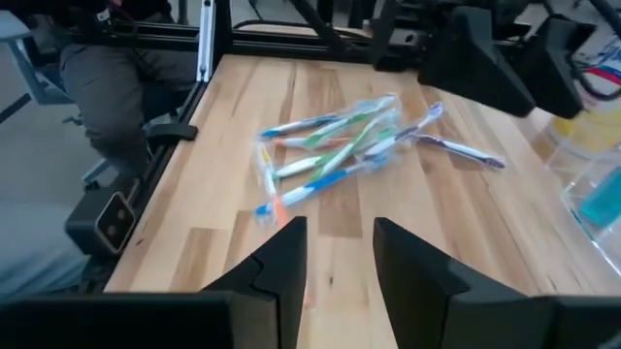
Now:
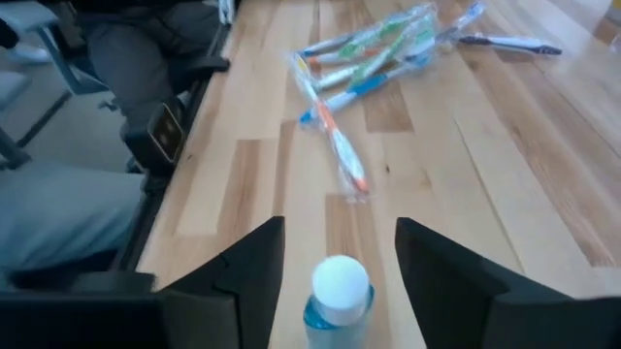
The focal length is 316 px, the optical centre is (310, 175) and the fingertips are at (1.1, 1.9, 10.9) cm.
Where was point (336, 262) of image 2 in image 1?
out of view
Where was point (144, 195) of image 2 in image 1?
[82, 283]
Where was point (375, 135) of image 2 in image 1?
[326, 238]
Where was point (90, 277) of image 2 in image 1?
out of view
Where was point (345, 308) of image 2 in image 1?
out of view
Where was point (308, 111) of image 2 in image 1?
[264, 204]
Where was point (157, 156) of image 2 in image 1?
[101, 249]
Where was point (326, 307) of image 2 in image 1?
out of view
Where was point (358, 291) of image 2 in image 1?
out of view
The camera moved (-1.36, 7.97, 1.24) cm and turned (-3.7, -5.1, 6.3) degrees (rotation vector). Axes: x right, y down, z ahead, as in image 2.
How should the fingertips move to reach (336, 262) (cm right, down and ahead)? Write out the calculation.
Match in image 1: out of view, so can't triangulate
Depth ≈ 13.0 cm
Right of the camera = (x - centre x) * depth / focal length = (336 - 310) * 13.0 / 316 = 1.1 cm
Down from the camera = (y - centre y) * depth / focal length = (262 - 175) * 13.0 / 316 = 3.6 cm
Offset = (right, down, depth) - fingertips = (1.1, 3.6, 13.0) - (1.1, 1.9, 10.9) = (0.0, 1.7, 2.1) cm
Between the fingers? no
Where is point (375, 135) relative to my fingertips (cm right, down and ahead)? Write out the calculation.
Match in image 1: (326, 238)
Lens distortion: small
With the camera's turn undone = (326, 238) rotated by (3.7, 5.1, -6.3) degrees = (360, 214)
Disparity in y = 214 - 135 = 79 px
Pixels from centre = 214 - 175 = 39 px
Depth = (focal length * move down - pixels from centre * move ahead) / disparity = (316 * 7.97 - 39 * 1.24) / 79 = (2518.52 - 48.36) / 79 = 2470.16 / 79 = 31.3 cm
Right of the camera = (x - centre x) * depth / focal length = (375 - 310) * 31.3 / 316 = 6.4 cm
Down from the camera = (y - centre y) * depth / focal length = (135 - 175) * 31.3 / 316 = -4.0 cm
Offset = (right, down, depth) - fingertips = (6.4, -4.0, 31.3) - (1.1, 1.9, 10.9) = (5.3, -5.9, 20.4) cm
Between the fingers? no
